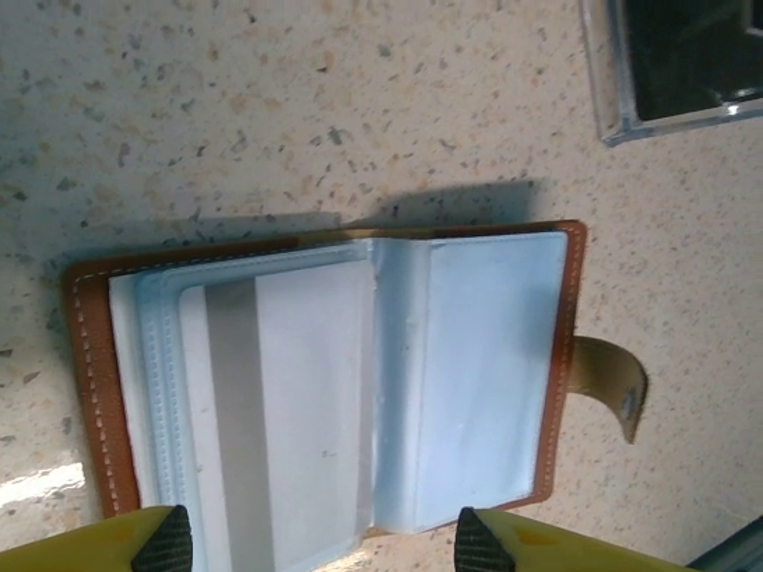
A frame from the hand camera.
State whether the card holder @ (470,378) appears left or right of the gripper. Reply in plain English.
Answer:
Compared with the jaws, the card holder @ (470,378) is off to the right.
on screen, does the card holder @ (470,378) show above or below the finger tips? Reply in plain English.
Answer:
In the 2D image, the card holder @ (470,378) is above the finger tips.
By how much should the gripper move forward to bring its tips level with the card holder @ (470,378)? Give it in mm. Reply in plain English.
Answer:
The forward offset of the card holder @ (470,378) from the gripper's fingertips along the gripper's axis is 77mm.
